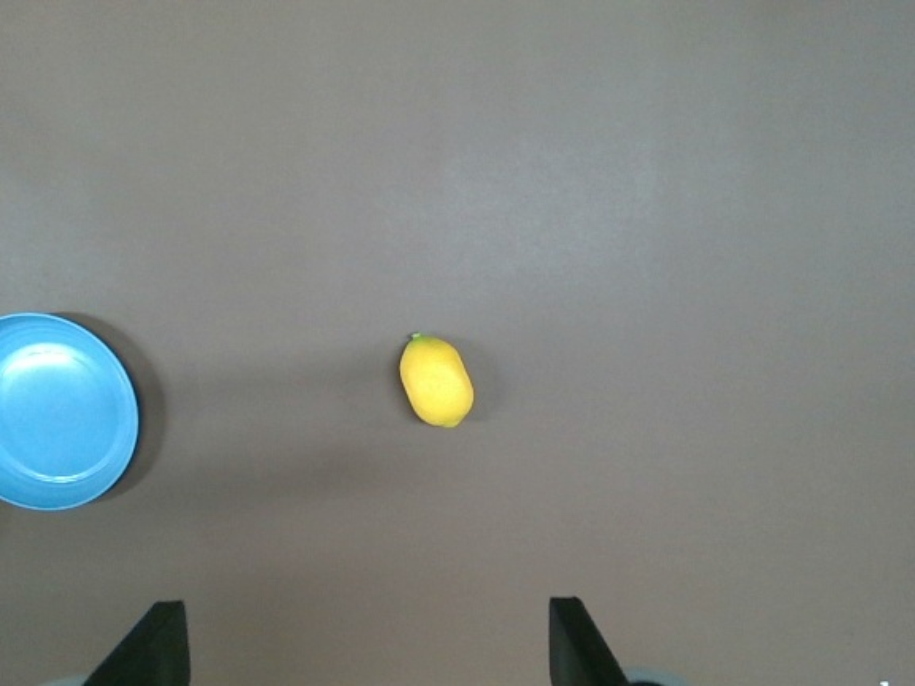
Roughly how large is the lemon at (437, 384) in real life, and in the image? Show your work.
Actual span ≈ 9.4 cm
Edges: (415, 333), (455, 426)
Span in pixels = √((455 − 415)² + (426 − 333)²) = 101 px
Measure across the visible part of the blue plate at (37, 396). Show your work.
Actual span ≈ 19.7 cm
Edges: (38, 315), (38, 508)
Span in pixels = 508 − 315 = 193 px
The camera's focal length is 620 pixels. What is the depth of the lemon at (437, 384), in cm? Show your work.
Distance = focal length × actual span / span in pixels = 620 × 9.4 / 101 = 57.7 cm
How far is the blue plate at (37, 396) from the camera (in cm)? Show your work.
Distance = focal length × actual span / span in pixels = 620 × 19.7 / 193 = 63.3 cm
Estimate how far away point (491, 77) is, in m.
0.56
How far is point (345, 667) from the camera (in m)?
0.66
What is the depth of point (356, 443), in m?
0.62
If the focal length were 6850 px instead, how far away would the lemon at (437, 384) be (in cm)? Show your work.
Distance = focal length × actual span / span in pixels = 6850 × 9.4 / 101 = 637.5 cm
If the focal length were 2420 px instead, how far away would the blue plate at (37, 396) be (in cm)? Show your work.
Distance = focal length × actual span / span in pixels = 2420 × 19.7 / 193 = 247.0 cm
